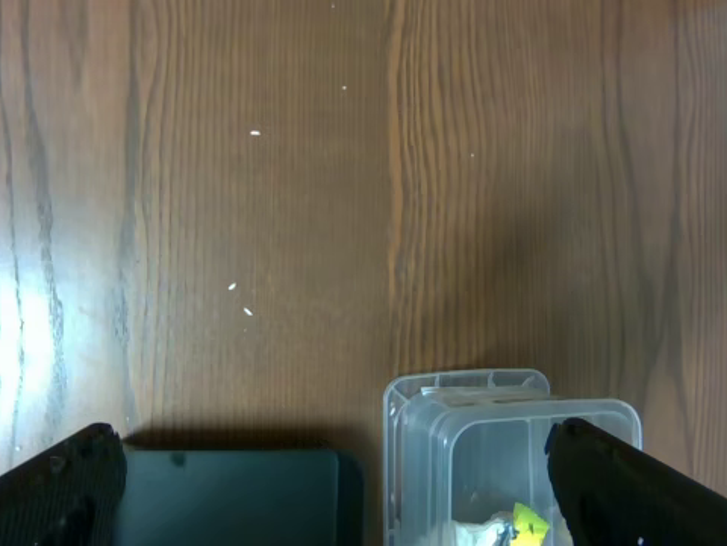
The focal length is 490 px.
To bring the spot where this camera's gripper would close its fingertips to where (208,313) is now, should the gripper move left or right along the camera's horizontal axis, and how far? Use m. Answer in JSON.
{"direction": "left", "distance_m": 0.106}

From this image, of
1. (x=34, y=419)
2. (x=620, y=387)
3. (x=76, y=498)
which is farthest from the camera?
(x=620, y=387)

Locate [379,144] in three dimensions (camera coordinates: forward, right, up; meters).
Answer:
(0.389, 0.012, 0.101)

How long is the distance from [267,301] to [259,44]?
19.3cm

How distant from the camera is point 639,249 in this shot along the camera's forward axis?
453 mm

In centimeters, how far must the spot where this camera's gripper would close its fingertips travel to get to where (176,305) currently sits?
28.0

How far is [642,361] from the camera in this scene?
45.0 centimetres

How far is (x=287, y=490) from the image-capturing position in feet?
1.156

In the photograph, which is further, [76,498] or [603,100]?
[603,100]

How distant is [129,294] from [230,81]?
0.173m

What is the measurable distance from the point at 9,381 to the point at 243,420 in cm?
15.8

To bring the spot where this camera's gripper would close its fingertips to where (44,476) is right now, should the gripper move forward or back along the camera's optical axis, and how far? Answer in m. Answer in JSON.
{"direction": "back", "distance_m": 0.026}

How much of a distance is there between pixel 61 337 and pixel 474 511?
33.6cm

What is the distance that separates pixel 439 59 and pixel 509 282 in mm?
192

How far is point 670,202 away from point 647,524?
472 mm

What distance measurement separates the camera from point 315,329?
37.1 centimetres

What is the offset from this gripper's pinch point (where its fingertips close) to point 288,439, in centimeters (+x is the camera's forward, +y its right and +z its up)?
(26.8, -5.0, -9.0)

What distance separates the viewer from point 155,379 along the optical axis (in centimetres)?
33.8

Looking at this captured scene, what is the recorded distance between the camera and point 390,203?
0.390 m

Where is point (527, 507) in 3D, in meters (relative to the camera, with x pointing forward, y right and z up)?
(0.391, 0.128, -0.184)

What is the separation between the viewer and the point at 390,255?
38.9 centimetres

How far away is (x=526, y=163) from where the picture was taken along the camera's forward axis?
425mm

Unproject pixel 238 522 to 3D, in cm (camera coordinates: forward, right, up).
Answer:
(34.2, -8.9, -17.7)

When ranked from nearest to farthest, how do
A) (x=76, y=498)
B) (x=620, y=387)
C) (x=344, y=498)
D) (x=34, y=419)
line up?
(x=76, y=498) < (x=34, y=419) < (x=344, y=498) < (x=620, y=387)

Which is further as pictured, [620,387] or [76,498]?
[620,387]

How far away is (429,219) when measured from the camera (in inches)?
15.72

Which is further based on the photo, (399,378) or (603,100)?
(603,100)
